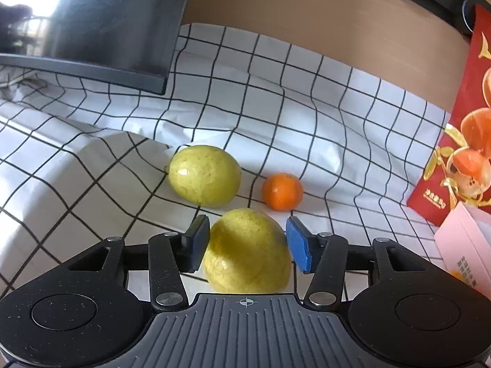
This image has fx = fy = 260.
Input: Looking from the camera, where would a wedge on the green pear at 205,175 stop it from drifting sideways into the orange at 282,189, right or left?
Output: right
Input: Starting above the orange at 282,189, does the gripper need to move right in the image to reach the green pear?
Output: no
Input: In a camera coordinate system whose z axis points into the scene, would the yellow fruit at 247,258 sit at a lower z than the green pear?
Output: yes
